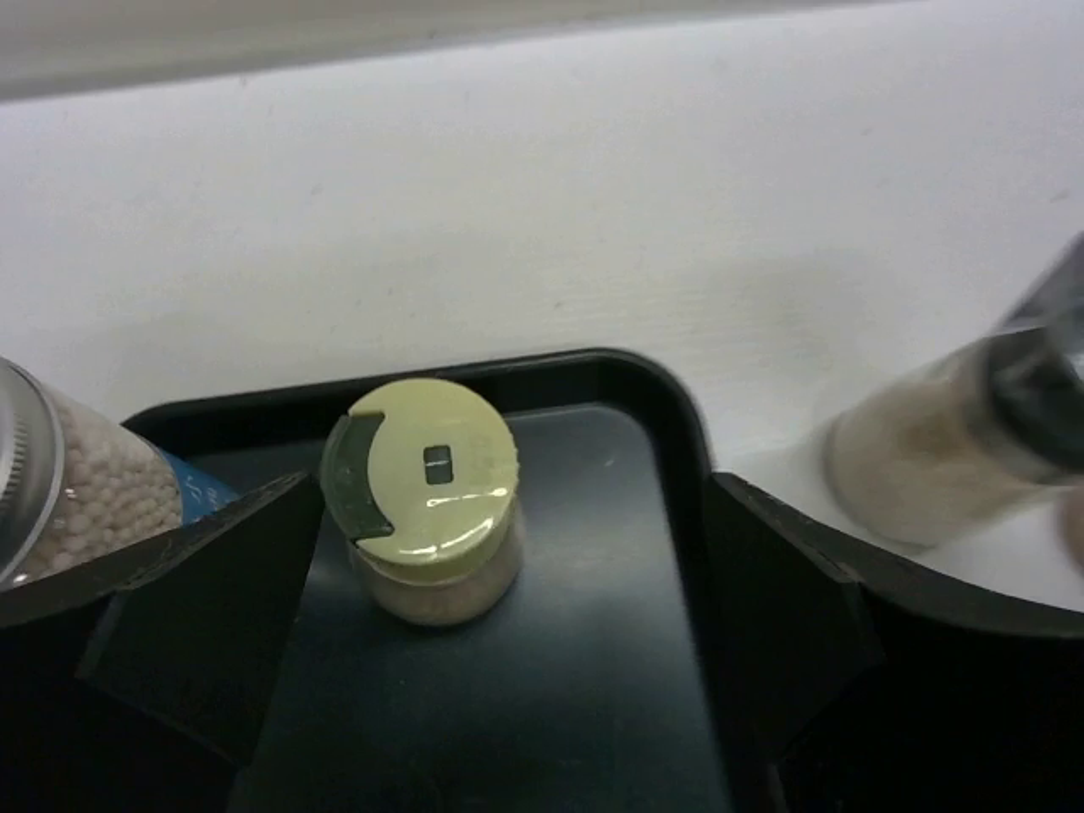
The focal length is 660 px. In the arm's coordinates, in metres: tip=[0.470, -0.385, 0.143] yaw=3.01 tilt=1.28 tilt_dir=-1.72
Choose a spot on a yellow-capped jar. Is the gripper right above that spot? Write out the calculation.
Yellow-capped jar: pixel (419, 466)
Going straight down, the gripper lands at: (508, 500)
Gap right in the image ≈ -0.021 m
Gap up in the image ≈ 0.008 m
Image right, in the arm's axes = (cos(yaw), sin(yaw)) = (cos(3.01), sin(3.01)) = (-0.991, 0.131)
Image up, in the arm's axes = (-sin(yaw), cos(yaw)) = (-0.131, -0.991)
Move = gap right × image right + gap up × image up = -0.021 × (-0.991, 0.131) + 0.008 × (-0.131, -0.991) = (0.020, -0.011) m
Target = tip + move = (0.470, -0.385) + (0.020, -0.011) = (0.490, -0.396) m
Distance to move = √(0.020² + (-0.011)²) = 0.023 m
Lined up (within 0.02 m)? 0.023 ≥ 0.02, so no
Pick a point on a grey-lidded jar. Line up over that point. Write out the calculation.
Grey-lidded jar: pixel (973, 439)
Going straight down, the gripper lands at: (508, 500)
Gap right in the image ≈ 0.137 m
Gap up in the image ≈ 0.024 m
Image right, in the arm's axes = (cos(yaw), sin(yaw)) = (cos(3.01), sin(3.01)) = (-0.991, 0.131)
Image up, in the arm's axes = (-sin(yaw), cos(yaw)) = (-0.131, -0.991)
Move = gap right × image right + gap up × image up = 0.137 × (-0.991, 0.131) + 0.024 × (-0.131, -0.991) = (-0.139, -0.006) m
Target = tip + move = (0.470, -0.385) + (-0.139, -0.006) = (0.331, -0.391) m
Distance to move = √((-0.139)² + (-0.006)²) = 0.139 m
Lined up to begin with (within 0.02 m)? 0.139 ≥ 0.02, so no
